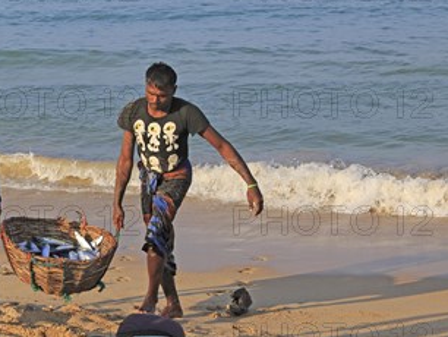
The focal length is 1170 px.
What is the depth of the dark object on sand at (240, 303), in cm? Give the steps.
Endpoints: (239, 287), (239, 316)
Real size ≈ 22.9 cm
Apparent size = 316 − 287 = 29 px
Depth = focal length × real size / apparent size = 1170 × 22.9 / 29 = 923.9 cm
